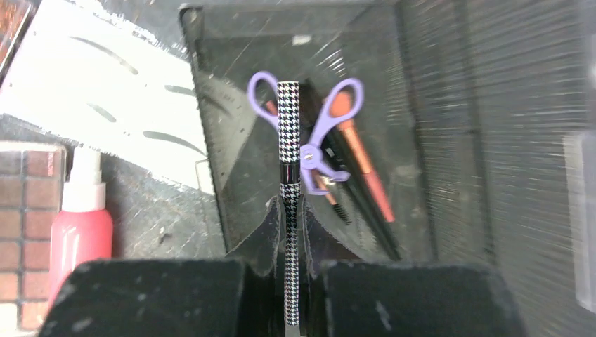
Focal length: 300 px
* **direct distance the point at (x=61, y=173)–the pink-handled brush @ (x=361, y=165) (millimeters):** 213
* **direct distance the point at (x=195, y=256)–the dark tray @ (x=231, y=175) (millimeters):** 68
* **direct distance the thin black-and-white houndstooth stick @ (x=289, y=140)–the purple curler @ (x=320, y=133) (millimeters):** 106
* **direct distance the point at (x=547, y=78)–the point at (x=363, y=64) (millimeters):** 150
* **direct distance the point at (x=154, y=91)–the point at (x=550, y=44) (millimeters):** 218
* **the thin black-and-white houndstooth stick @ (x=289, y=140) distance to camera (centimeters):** 12.2
